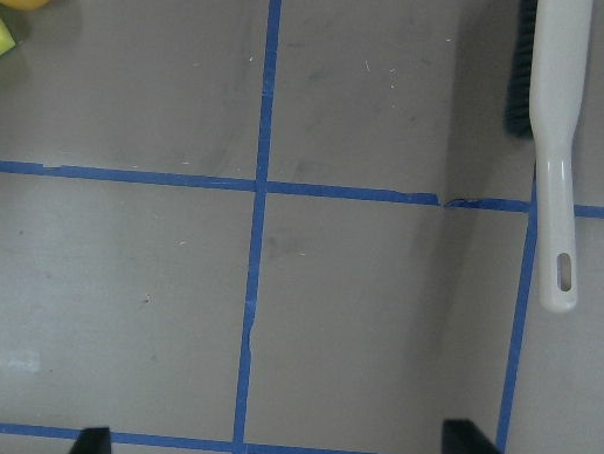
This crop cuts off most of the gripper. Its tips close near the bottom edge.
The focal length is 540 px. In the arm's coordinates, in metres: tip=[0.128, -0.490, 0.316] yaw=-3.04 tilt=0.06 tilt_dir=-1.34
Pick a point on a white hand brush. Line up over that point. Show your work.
White hand brush: pixel (557, 110)
Where the gripper would land: (252, 288)
Offset right in the image ≈ 0.229 m
Offset up in the image ≈ 0.137 m
Image right, in the arm's axes = (cos(yaw), sin(yaw)) = (cos(-3.04), sin(-3.04)) = (-0.995, -0.101)
Image up, in the arm's axes = (-sin(yaw), cos(yaw)) = (0.101, -0.995)
Move = offset right × image right + offset up × image up = 0.229 × (-0.995, -0.101) + 0.137 × (0.101, -0.995) = (-0.214, -0.159) m
Target = tip + move = (0.128, -0.490) + (-0.214, -0.159) = (-0.086, -0.649) m
Length of the move = √((-0.214)² + (-0.159)²) = 0.267 m
Already lined up (within 0.02 m)? 0.267 ≥ 0.02, so no
